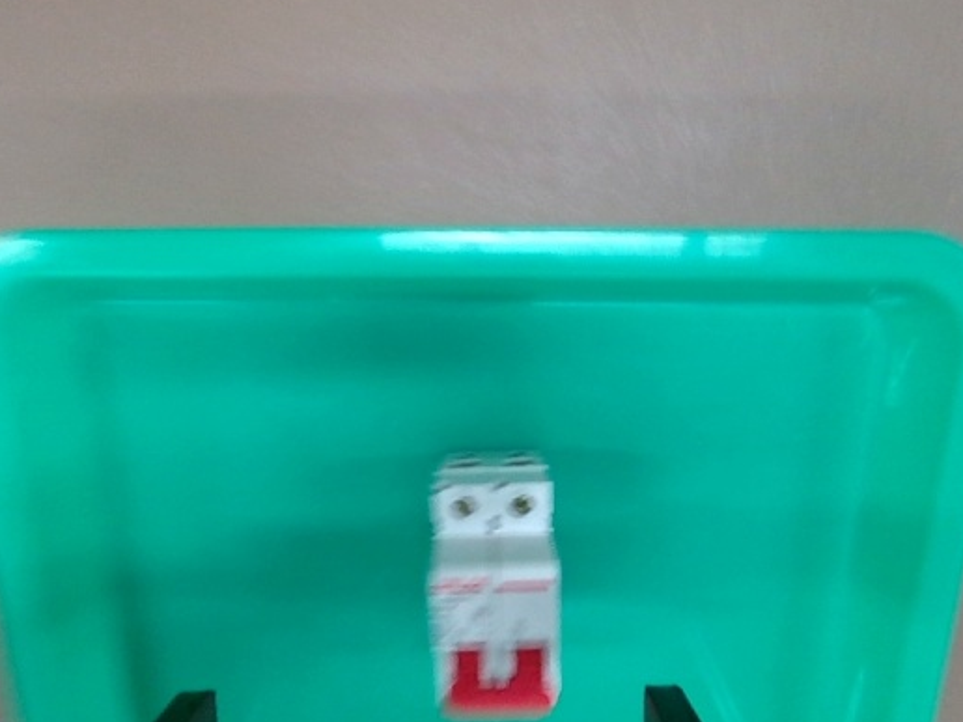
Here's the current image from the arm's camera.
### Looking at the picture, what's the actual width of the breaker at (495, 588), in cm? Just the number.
3.8

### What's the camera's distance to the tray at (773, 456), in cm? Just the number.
26.3

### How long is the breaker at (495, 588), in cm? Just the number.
8.5

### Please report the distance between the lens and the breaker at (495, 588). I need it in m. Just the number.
0.211

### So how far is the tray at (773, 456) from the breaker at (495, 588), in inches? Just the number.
4.8

